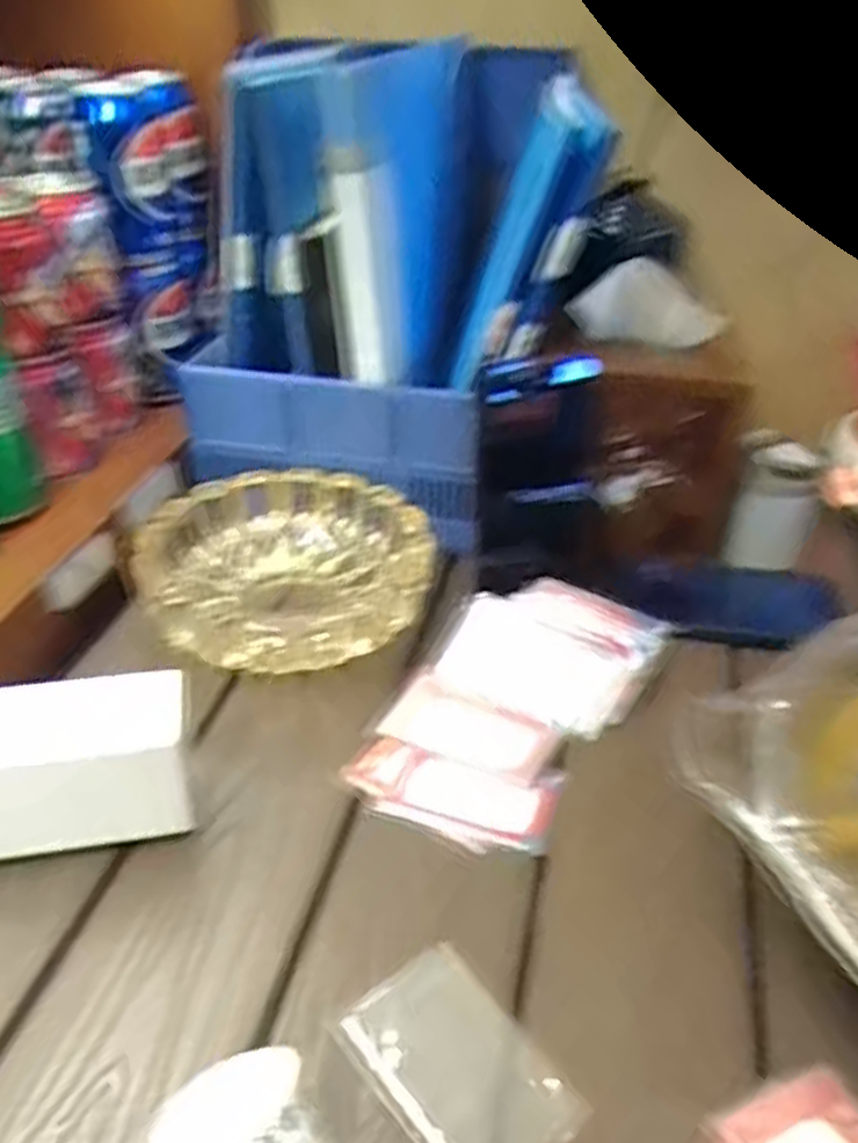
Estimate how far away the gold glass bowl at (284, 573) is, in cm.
57.9
